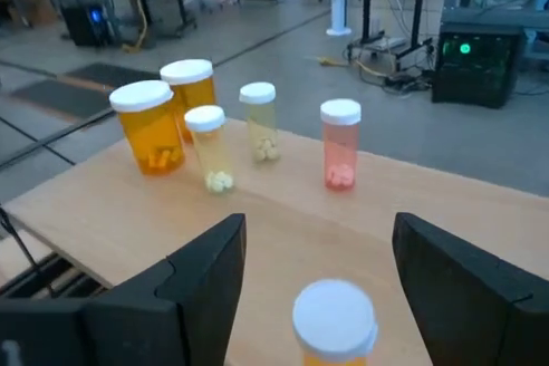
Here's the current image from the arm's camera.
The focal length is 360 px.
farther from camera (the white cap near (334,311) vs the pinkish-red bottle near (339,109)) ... pinkish-red bottle
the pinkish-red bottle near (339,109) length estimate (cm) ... 6
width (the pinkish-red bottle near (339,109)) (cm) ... 2
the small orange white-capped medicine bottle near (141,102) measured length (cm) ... 8
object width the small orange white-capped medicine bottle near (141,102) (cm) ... 4
